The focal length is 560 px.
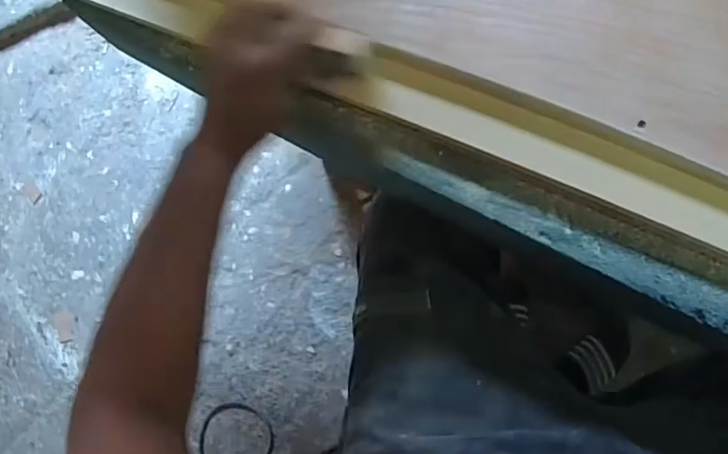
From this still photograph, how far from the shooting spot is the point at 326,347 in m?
1.152

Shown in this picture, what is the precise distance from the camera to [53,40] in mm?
1521

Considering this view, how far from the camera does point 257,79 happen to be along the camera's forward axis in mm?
464

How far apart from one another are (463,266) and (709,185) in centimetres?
27.2

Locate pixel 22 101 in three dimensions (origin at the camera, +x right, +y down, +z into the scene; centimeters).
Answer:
(-109.7, -36.1, 150.7)

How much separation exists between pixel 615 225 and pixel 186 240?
1.154 feet

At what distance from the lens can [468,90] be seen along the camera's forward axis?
443mm

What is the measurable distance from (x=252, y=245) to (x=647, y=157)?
0.946m

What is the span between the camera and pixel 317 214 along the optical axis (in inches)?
47.47

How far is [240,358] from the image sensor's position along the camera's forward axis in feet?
3.882

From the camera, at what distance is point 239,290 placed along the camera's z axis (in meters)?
1.198

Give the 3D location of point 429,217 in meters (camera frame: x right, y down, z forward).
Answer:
(0.068, -0.010, 0.583)

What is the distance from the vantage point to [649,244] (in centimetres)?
42.7

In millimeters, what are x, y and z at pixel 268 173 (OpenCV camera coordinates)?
(-215, -119, 1244)

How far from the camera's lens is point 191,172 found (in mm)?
446
